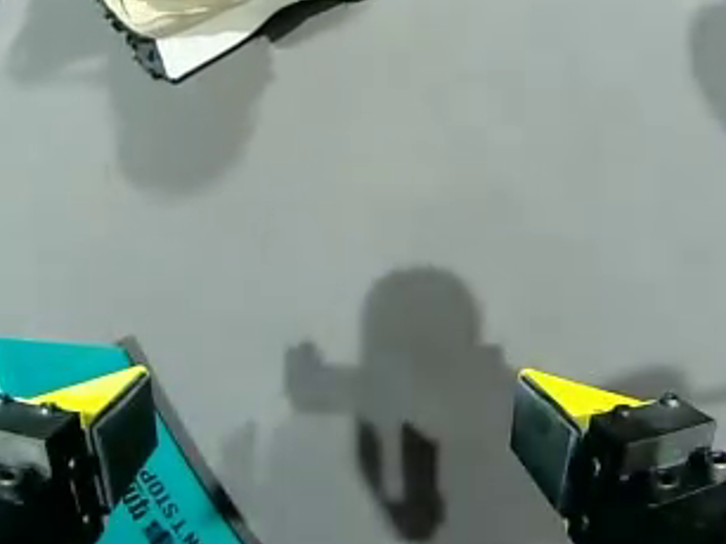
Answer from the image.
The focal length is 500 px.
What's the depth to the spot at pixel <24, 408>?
0.072 metres
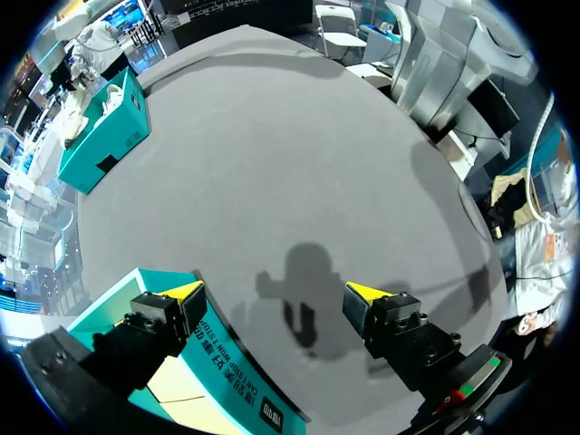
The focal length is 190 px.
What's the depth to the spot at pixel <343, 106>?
0.388 metres
